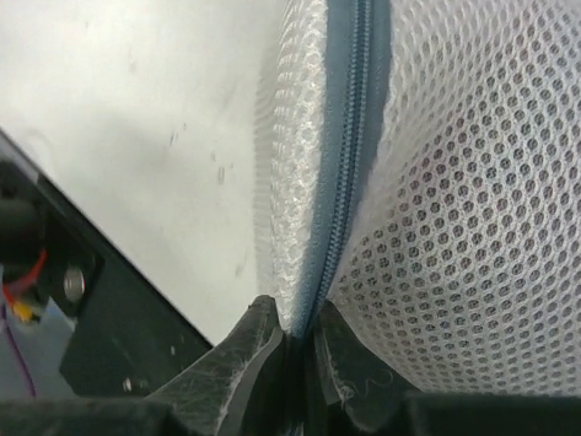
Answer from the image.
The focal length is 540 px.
the grey zip located at (354,118) depth (inches) ... 4
foreground pick, the surface at (11,418) vs the surface at (264,349) ... surface at (11,418)
the surface at (347,69) depth estimate (inches) ... 4
the surface at (97,349) z-depth (inches) ... 18
the surface at (440,15) z distance from camera (inches) ... 5
range to the surface at (414,280) (inches) ... 5
